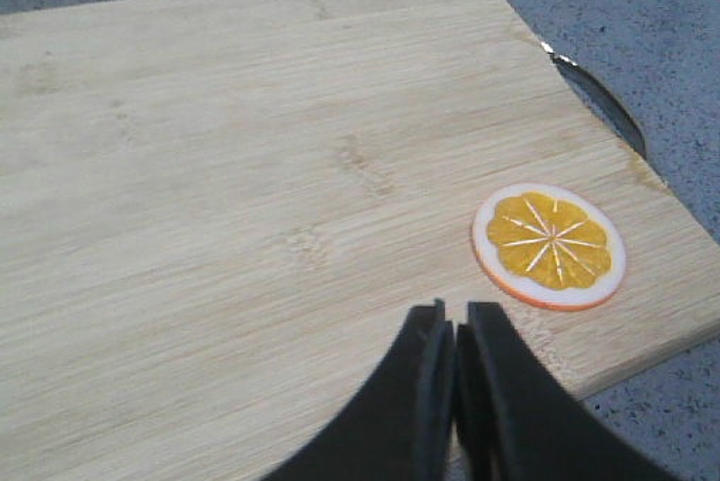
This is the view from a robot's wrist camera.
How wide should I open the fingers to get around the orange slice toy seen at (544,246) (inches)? approx. 2.3 inches
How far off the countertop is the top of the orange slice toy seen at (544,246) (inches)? approx. 0.8 inches
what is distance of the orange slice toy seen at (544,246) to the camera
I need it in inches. approx. 10.1 inches
